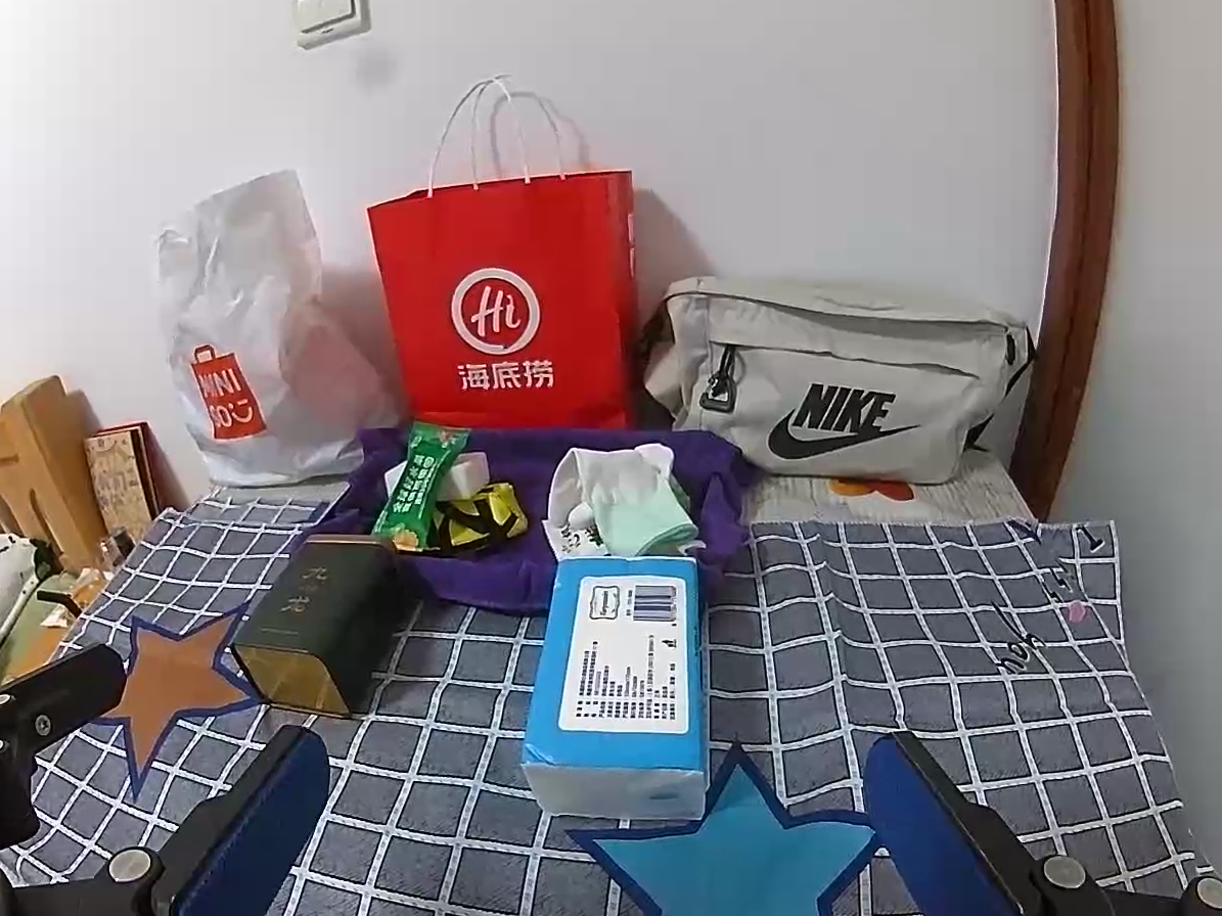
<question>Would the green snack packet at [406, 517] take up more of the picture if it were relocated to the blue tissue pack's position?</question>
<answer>yes</answer>
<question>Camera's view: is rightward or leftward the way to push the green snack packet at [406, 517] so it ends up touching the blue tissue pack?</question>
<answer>rightward</answer>
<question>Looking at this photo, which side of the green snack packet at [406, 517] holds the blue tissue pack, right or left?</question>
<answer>right</answer>
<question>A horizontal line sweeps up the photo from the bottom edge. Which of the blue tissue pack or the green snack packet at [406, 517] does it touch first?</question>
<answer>the blue tissue pack</answer>
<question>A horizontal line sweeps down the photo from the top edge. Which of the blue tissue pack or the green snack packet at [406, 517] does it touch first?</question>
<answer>the green snack packet</answer>
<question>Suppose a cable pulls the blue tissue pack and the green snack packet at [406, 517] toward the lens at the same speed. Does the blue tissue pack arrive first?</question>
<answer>yes</answer>
